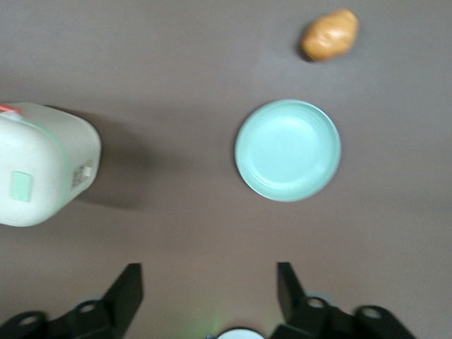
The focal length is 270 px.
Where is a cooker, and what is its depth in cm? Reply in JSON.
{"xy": [42, 166], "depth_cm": 38.0}
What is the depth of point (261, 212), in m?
0.59
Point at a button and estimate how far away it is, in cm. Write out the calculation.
Position in the image: (20, 186)
Endpoints: (11, 186), (31, 188)
Size in pixels = sqrt((31 - 11)^2 + (188 - 186)^2) = 20 px
True size: about 2.7 cm
Depth = focal length * true size / size in pixels = 270 * 2.7 / 20 = 36.5 cm
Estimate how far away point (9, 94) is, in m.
0.52
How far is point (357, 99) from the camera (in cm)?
51.9
